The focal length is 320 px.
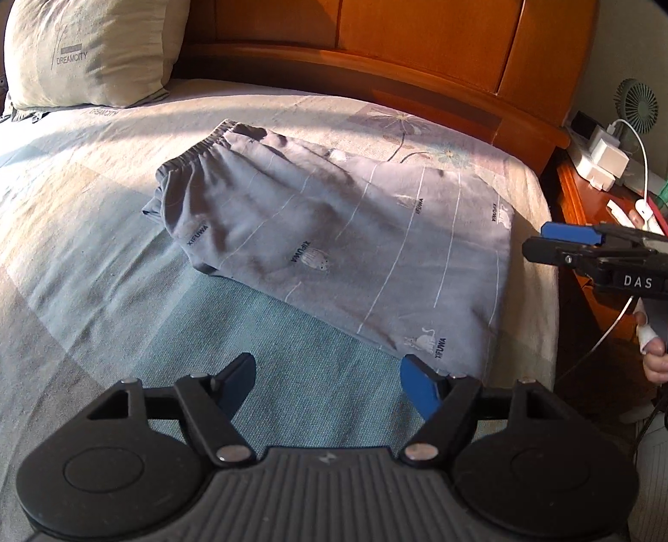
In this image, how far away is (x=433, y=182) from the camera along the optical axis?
11.97 inches

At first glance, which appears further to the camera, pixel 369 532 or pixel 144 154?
pixel 144 154

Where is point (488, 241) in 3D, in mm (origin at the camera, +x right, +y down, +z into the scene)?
(138, -27, 262)

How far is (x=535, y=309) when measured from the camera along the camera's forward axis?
0.249 meters

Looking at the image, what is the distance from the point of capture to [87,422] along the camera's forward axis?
0.056 meters

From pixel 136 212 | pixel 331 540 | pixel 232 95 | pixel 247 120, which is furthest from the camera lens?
pixel 232 95

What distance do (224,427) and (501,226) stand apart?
0.290 m

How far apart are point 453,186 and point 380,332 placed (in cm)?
18.4

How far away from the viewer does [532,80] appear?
32.8cm

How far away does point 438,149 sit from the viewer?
0.382 m

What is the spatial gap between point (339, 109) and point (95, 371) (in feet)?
1.456

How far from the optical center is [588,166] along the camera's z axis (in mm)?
354

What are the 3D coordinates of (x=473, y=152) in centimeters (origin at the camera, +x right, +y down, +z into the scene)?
(19.5, -16.7, 39.4)

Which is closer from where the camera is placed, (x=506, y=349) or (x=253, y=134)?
(x=506, y=349)

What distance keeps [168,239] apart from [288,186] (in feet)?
0.393

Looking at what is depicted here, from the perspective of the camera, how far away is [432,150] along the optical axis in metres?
0.377

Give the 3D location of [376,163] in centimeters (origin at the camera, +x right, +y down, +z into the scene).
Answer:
(4.3, -11.0, 31.2)

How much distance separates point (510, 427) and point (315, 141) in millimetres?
361

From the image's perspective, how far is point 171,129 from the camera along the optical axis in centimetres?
37.8

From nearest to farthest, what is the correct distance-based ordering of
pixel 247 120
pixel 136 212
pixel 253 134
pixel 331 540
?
pixel 331 540 → pixel 136 212 → pixel 253 134 → pixel 247 120

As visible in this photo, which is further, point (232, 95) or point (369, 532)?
point (232, 95)

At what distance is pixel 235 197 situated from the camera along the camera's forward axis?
26.4cm

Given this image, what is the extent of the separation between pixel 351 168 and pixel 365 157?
0.030 m
